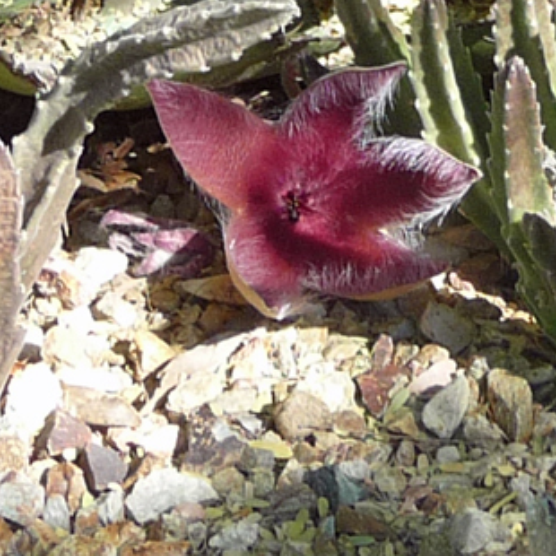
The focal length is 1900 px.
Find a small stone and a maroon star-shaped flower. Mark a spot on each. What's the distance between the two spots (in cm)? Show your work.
Small stone: at (165, 494), depth ≈ 59.7 cm
Maroon star-shaped flower: at (314, 189), depth ≈ 65.1 cm
Offset across the image ≈ 10.7 cm
Depth offset = 65.1 − 59.7 = 5.4 cm
Distance = √(offset across the image² + depth offset²) = √(10.7² + 5.4²) = 12.0 cm
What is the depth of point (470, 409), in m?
0.63
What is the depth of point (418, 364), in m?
0.65
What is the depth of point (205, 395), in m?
0.64
